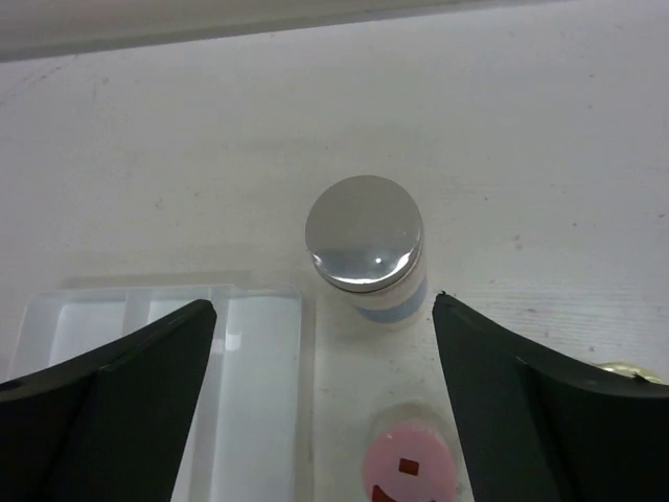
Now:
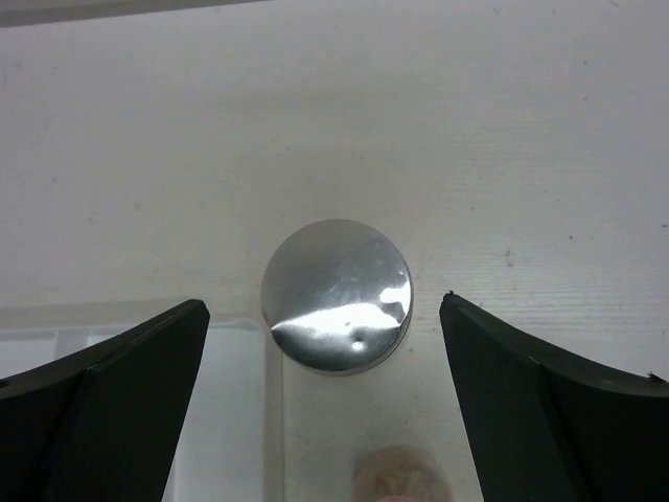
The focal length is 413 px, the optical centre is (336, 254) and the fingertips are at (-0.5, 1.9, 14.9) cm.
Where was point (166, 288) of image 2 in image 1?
[218, 261]
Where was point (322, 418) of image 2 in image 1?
[347, 376]
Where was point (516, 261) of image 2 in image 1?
[525, 245]
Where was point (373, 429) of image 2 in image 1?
[392, 386]
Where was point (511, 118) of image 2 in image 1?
[523, 123]
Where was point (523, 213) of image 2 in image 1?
[531, 204]
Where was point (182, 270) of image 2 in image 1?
[231, 247]
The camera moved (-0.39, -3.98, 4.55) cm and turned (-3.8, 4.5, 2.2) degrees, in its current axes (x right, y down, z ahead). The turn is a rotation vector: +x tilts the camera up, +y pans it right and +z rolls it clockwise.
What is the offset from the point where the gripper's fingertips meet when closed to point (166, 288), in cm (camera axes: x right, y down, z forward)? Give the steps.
In image 1: (218, 261)
Lens distortion: small
Corrected for the turn = (218, 261) rotated by (3.8, -4.5, -2.2) degrees = (182, 239)
Parallax in y = 239 − 288 = -49 px
Pixels from centre = 239 − 254 = -15 px
Depth = (focal length × move down − pixels from centre × move ahead) / parallax = (413 × (-3.98) − (-15) × 4.55) / (-49) = (-1643.74 − (-68.25)) / (-49) = -1575.49 / (-49) = 32.2 cm
Right of the camera = (x − centre x) × depth / focal length = (166 − 336) × 32.2 / 413 = -13.3 cm
Down from the camera = (y − centre y) × depth / focal length = (288 − 254) × 32.2 / 413 = 2.7 cm
Offset = (right, down, depth) − fingertips = (-13.3, 2.7, 32.2) − (-0.5, 1.9, 14.9) = (-12.8, 0.8, 17.3) cm
Is that point where the fingertips would close? no
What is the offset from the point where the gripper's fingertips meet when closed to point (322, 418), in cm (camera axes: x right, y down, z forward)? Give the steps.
In image 1: (347, 376)
Lens distortion: small
Corrected for the turn = (347, 376) rotated by (3.8, -4.5, -2.2) degrees = (319, 347)
Parallax in y = 347 − 418 = -71 px
Pixels from centre = 347 − 254 = 93 px
Depth = (focal length × move down − pixels from centre × move ahead) / parallax = (413 × (-3.98) − 93 × 4.55) / (-71) = (-1643.74 − 423.15) / (-71) = -2066.89 / (-71) = 29.1 cm
Right of the camera = (x − centre x) × depth / focal length = (322 − 336) × 29.1 / 413 = -1.0 cm
Down from the camera = (y − centre y) × depth / focal length = (418 − 254) × 29.1 / 413 = 11.6 cm
Offset = (right, down, depth) − fingertips = (-1.0, 11.6, 29.1) − (-0.5, 1.9, 14.9) = (-0.5, 9.7, 14.2) cm
Is that point where the fingertips would close? no
